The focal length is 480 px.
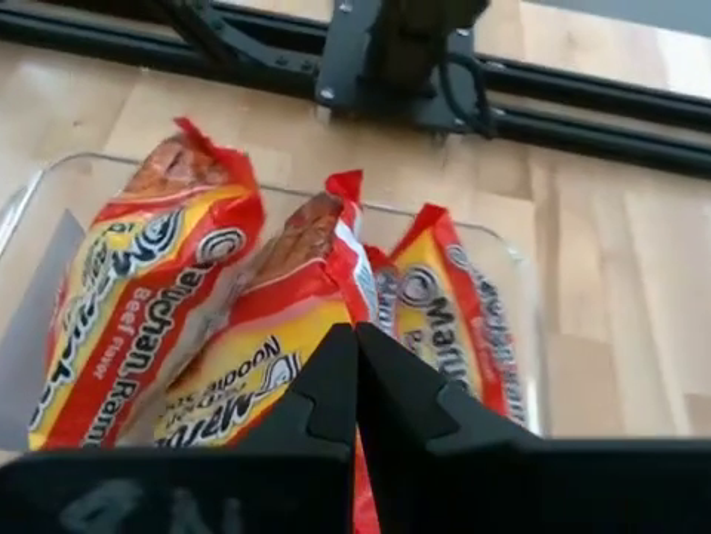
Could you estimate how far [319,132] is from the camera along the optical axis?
1.255 ft

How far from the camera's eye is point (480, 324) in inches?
8.84

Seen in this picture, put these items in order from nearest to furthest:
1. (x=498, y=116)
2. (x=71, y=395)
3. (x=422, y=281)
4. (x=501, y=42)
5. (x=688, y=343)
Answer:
(x=71, y=395) < (x=422, y=281) < (x=688, y=343) < (x=498, y=116) < (x=501, y=42)

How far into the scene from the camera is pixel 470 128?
15.50 inches

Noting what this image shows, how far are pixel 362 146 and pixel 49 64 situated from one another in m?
0.266

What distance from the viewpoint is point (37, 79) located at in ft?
1.180

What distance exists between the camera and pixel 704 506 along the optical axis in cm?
3.8

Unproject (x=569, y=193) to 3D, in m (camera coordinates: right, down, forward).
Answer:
(0.170, -0.059, 0.401)

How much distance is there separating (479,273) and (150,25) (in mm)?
357

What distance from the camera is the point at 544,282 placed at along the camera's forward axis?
1.173ft

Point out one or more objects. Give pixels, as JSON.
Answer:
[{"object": "red packet", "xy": [277, 341]}]

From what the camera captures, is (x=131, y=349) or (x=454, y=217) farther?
(x=454, y=217)

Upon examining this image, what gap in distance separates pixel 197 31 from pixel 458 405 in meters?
0.364

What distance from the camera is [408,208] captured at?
364 mm

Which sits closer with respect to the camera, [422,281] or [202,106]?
[422,281]

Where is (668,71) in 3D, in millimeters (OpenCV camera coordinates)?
(300, -188, 491)

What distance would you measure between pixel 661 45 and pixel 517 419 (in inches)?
19.10

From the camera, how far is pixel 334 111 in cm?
39.4
